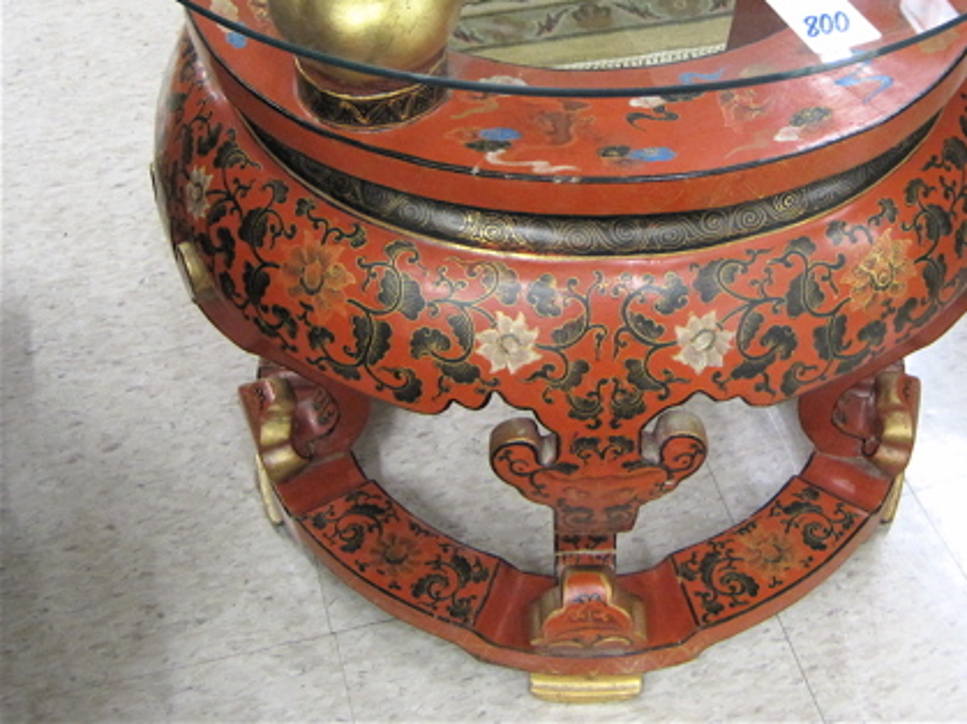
1. Estimate depth: the red lacquer base at pixel (x=587, y=370).
approx. 1.2 m
